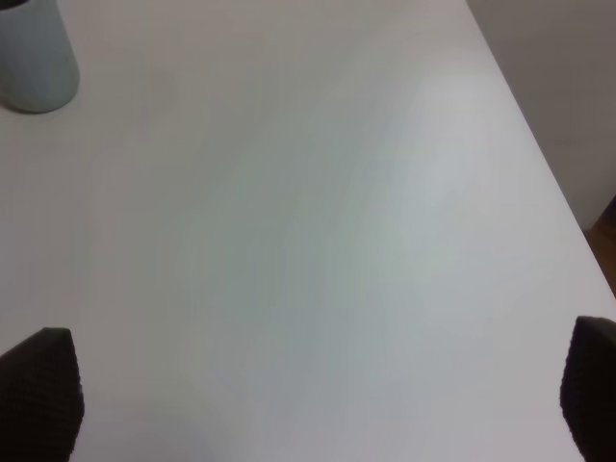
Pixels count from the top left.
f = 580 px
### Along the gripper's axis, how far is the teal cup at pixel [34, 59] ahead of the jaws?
Roughly 31.1 cm

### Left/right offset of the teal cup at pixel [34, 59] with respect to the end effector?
Left by 18.6 cm

